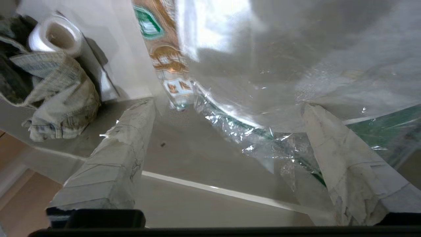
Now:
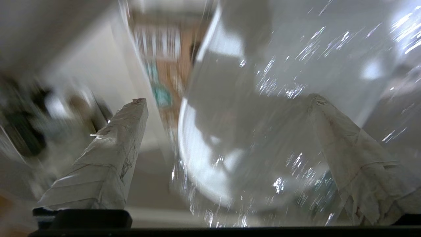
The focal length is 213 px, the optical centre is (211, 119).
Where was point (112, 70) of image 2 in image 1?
out of view
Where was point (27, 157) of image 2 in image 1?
[11, 98]
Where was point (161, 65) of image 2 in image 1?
out of view
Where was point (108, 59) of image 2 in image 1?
out of view
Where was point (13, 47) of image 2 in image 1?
out of view
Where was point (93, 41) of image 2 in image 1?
out of view
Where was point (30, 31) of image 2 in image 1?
out of view
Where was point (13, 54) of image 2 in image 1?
out of view
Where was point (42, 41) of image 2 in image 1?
out of view
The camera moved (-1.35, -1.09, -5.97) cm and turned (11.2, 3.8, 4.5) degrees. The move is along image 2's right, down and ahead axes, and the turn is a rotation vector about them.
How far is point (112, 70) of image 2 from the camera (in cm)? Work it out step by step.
Match in image 1: out of view, so can't triangulate
Estimated depth: about 33.0 cm
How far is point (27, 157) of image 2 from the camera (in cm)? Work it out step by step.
Match in image 1: (11, 98)
Lens distortion: small
With the camera's turn undone = (11, 98) rotated by (-11.2, -3.8, -4.5) degrees = (-18, 157)
Shift in x = -18 - 27 = -45 px
Pixels from centre = -18 - 211 = -229 px
Depth = (focal length * move right - pixels from centre * move ahead) / shift = (213 * (-1.35) - (-229) * (-5.97)) / (-45) = (-287.55 - 1367.13) / (-45) = -1654.68 / (-45) = 36.8 cm
